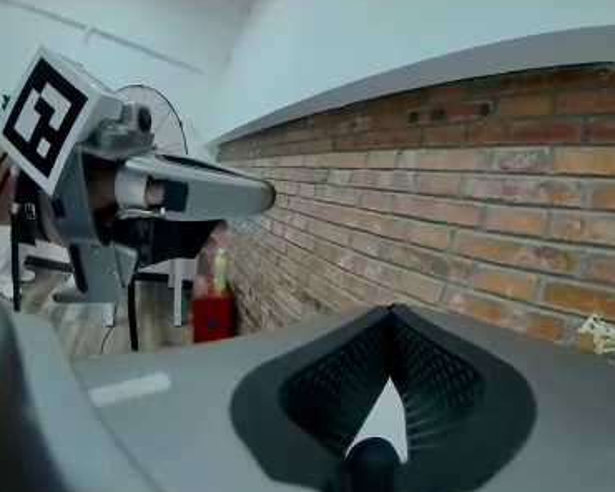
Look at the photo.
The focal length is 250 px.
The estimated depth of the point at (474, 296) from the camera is 41.3 centimetres.
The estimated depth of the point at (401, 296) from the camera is 56.3 centimetres.
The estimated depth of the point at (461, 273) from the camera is 43.7 centimetres.
